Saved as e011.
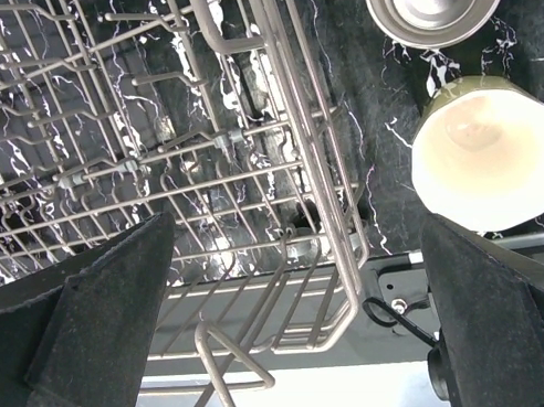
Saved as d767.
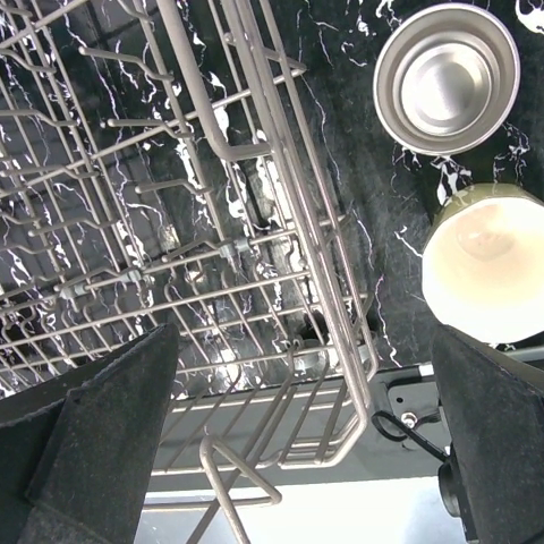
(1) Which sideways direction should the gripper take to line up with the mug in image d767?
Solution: Right
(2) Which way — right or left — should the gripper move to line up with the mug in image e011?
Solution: Right
